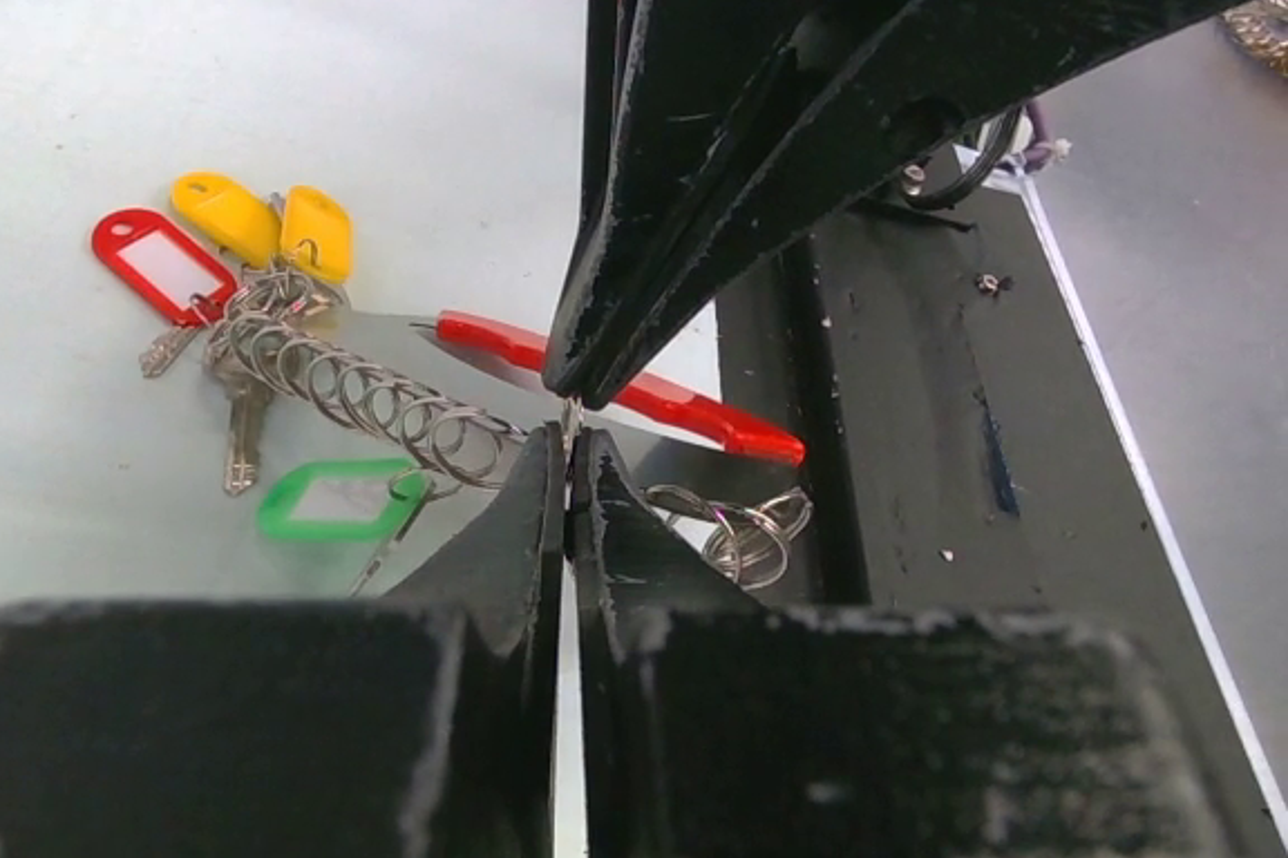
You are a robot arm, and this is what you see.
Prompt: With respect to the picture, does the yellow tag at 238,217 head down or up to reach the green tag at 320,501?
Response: down

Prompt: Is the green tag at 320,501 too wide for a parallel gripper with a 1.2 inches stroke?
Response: no

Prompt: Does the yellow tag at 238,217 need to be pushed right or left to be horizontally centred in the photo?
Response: right

